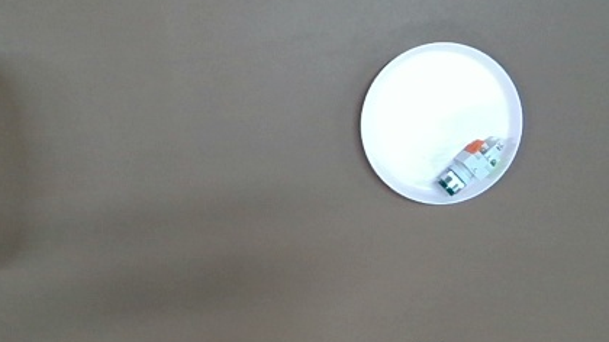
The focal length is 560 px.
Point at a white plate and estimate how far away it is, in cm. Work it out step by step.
Position in the image: (415, 116)
Edge pixels: (441, 42), (441, 205)
Size in the image = 205 − 42 = 163 px
True size ≈ 18.6 cm
Depth = focal length × true size ÷ size in the image = 560 × 18.6 ÷ 163 = 63.9 cm
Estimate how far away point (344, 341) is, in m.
0.69
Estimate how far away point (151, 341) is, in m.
0.69
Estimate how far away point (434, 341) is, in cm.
68.7
